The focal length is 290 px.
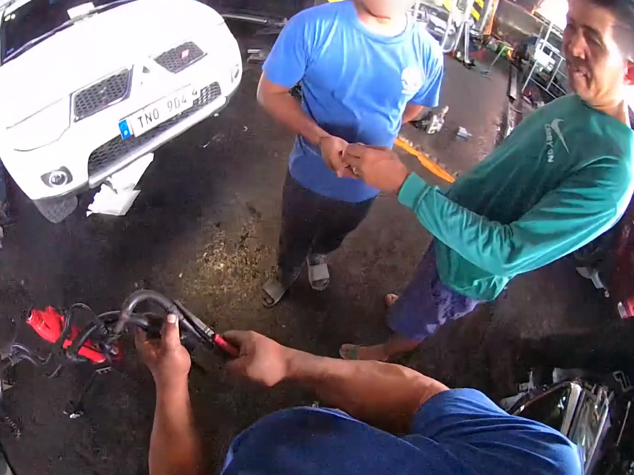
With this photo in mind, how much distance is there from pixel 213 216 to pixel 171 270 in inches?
17.71

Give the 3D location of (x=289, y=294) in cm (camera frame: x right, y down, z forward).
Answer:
(-14.7, 31.7, 155.7)

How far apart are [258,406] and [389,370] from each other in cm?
18.8

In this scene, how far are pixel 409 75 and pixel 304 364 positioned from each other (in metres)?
0.70

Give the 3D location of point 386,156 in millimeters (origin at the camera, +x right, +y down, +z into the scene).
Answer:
(151, -173, 586)

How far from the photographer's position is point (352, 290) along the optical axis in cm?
165.2

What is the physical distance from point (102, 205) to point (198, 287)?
102.2 centimetres

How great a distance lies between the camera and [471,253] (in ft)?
1.60

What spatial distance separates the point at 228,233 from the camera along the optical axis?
1703mm

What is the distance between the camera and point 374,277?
1.70m

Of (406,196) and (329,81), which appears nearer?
(406,196)

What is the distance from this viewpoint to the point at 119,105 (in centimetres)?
101.1

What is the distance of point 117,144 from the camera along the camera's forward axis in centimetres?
109.5

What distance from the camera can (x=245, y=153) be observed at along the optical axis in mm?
2216

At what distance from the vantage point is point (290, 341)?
1.49m

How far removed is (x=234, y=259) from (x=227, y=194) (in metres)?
0.53

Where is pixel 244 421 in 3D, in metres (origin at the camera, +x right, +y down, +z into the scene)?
(-0.094, 0.257, 0.328)

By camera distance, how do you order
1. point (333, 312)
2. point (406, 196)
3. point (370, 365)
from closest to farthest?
point (370, 365), point (406, 196), point (333, 312)

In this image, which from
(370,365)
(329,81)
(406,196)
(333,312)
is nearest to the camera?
(370,365)

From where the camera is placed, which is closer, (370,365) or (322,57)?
(370,365)

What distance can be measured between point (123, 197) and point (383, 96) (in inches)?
72.57

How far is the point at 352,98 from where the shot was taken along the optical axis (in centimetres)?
68.0
